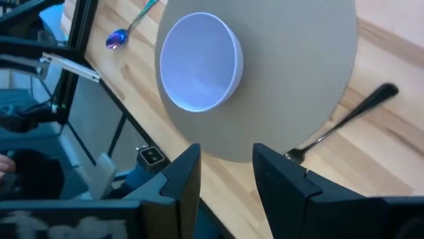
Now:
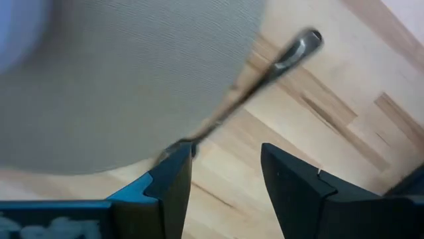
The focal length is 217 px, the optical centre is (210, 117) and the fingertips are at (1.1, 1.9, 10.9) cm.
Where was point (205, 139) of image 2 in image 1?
[308, 150]
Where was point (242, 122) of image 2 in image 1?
[336, 141]
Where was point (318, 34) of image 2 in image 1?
[395, 86]
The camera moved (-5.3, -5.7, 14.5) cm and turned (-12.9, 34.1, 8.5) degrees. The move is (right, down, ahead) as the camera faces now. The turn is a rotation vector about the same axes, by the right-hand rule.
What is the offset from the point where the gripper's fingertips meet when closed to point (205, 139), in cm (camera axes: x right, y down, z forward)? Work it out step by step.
Same point in image 1: (308, 150)
Lens distortion: small
Without the rotation = (308, 150) rotated by (12.9, -34.1, -8.5) degrees = (172, 95)
Parallax in y = 95 - 139 = -44 px
Pixels from centre = 95 - 117 = -22 px
Depth = (focal length * move down - pixels from centre * move ahead) / parallax = (217 * (-5.7) - (-22) * 14.5) / (-44) = (-1236.9 - (-319)) / (-44) = -917.9 / (-44) = 20.9 cm
Right of the camera = (x - centre x) * depth / focal length = (205 - 210) * 20.9 / 217 = -0.5 cm
Down from the camera = (y - centre y) * depth / focal length = (139 - 117) * 20.9 / 217 = 2.1 cm
Offset = (right, down, depth) - fingertips = (-0.5, 2.1, 20.9) - (1.1, 1.9, 10.9) = (-1.6, 0.2, 10.0) cm
Between the fingers? no
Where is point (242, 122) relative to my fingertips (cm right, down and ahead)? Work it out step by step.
Same point in image 1: (336, 141)
Lens distortion: small
Without the rotation = (336, 141) rotated by (12.9, -34.1, -8.5) degrees = (194, 83)
Parallax in x = 194 - 242 = -48 px
Pixels from centre = 194 - 210 = -16 px
Depth = (focal length * move right - pixels from centre * move ahead) / parallax = (217 * (-5.3) - (-16) * 14.5) / (-48) = (-1150.1 - (-232)) / (-48) = -918.1 / (-48) = 19.1 cm
Right of the camera = (x - centre x) * depth / focal length = (242 - 210) * 19.1 / 217 = 2.8 cm
Down from the camera = (y - centre y) * depth / focal length = (122 - 117) * 19.1 / 217 = 0.4 cm
Offset = (right, down, depth) - fingertips = (2.8, 0.4, 19.1) - (1.1, 1.9, 10.9) = (1.7, -1.5, 8.2) cm
Between the fingers? no
